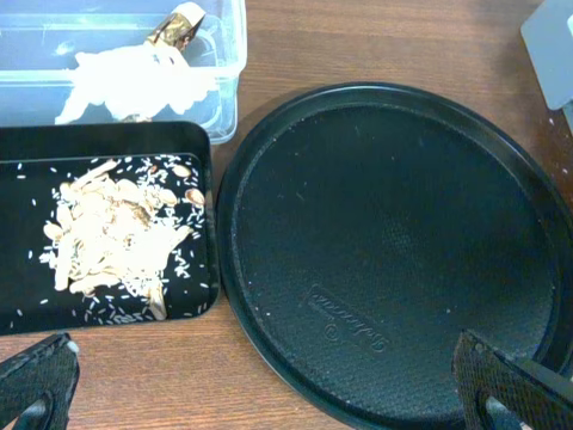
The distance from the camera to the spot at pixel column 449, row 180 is 43.4 cm.
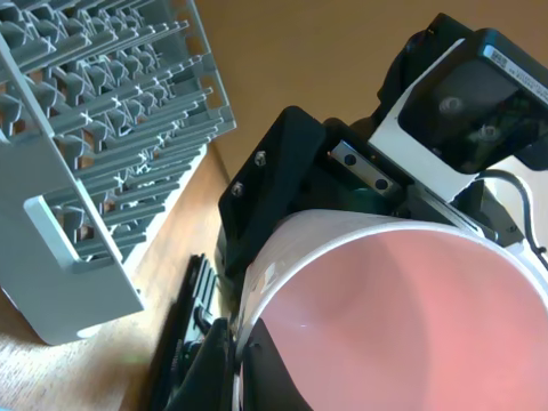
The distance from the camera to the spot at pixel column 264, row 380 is 6.2 cm.
